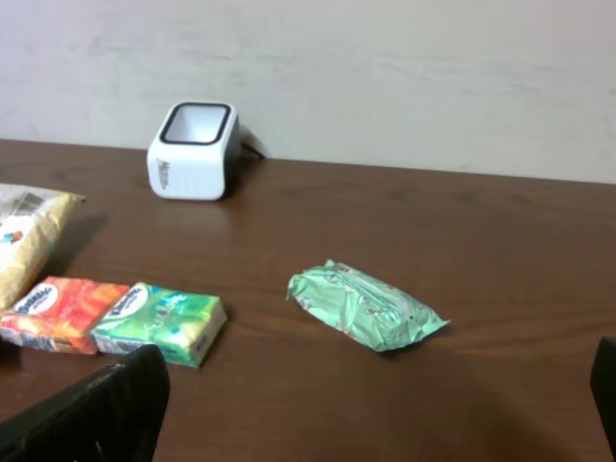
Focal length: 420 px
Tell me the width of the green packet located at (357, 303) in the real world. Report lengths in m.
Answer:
0.048 m
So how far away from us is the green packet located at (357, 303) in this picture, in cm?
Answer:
30.9 cm
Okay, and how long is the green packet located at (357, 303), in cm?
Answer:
10.8 cm
